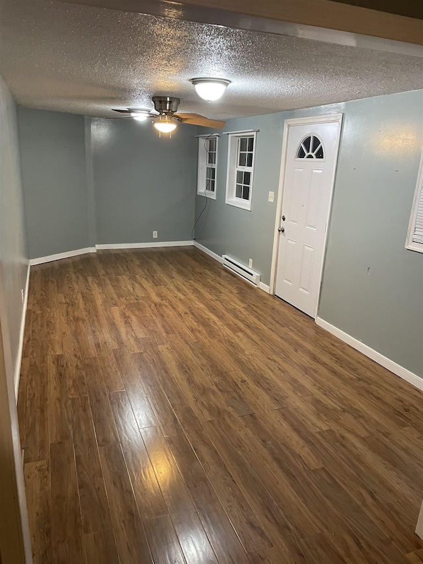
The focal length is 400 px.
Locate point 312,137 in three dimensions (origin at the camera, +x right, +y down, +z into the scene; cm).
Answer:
(108, -154, 426)

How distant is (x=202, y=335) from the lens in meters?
3.96

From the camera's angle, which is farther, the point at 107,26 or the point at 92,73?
the point at 92,73

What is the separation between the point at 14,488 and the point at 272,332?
325 cm

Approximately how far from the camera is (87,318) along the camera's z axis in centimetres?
423

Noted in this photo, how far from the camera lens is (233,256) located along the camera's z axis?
620 centimetres

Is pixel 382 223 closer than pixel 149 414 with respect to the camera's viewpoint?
No

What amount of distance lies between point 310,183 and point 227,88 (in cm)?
160

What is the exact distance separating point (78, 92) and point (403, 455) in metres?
3.92

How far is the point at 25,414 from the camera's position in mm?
2621

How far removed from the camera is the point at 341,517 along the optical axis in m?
1.97

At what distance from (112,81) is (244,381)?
257cm

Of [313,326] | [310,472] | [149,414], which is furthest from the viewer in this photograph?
[313,326]

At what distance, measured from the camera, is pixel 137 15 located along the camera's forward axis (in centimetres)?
161

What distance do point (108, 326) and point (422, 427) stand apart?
9.38ft

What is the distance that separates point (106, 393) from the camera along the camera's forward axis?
2.91 meters

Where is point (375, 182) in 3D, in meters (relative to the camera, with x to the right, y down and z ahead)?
(1.40, -0.85, 3.41)

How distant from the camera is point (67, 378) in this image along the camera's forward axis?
10.1 ft

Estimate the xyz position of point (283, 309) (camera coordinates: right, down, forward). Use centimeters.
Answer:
(86, 32, 475)

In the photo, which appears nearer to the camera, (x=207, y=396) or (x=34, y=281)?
(x=207, y=396)

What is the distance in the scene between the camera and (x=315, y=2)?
1.03 meters

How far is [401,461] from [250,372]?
4.17ft

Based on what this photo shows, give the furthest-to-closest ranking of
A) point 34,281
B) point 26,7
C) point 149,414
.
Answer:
point 34,281
point 149,414
point 26,7
